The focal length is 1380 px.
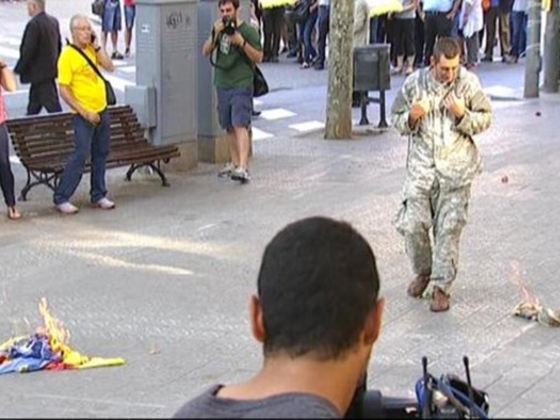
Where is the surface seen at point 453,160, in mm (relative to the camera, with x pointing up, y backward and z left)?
(290, -8179, -1024)

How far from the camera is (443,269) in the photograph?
8381 millimetres

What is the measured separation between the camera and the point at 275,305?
7.83 ft

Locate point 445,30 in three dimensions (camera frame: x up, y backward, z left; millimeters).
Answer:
(3019, -23379, -2793)

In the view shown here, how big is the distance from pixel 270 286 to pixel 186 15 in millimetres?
11662

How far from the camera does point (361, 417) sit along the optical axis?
2.72 metres

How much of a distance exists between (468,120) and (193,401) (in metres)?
5.88

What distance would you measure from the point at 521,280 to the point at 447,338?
1.56m

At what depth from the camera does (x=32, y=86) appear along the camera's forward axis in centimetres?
1476

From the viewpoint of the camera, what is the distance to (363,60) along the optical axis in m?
17.4

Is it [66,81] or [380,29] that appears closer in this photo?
[66,81]

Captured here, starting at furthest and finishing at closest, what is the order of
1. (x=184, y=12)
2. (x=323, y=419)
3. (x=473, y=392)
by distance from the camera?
1. (x=184, y=12)
2. (x=473, y=392)
3. (x=323, y=419)

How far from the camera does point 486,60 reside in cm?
2633

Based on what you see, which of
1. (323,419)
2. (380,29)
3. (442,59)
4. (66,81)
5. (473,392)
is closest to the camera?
(323,419)

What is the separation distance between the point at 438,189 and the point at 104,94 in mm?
4586

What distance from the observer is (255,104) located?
64.7 feet

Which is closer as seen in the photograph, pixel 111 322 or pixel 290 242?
pixel 290 242

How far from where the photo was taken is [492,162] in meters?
14.3

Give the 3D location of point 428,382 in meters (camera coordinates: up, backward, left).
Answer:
(-0.43, -3.49, -0.37)

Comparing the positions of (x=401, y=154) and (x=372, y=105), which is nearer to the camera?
(x=401, y=154)

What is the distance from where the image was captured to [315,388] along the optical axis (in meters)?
2.35

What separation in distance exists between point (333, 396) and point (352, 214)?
30.3ft

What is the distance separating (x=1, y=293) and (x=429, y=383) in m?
5.93
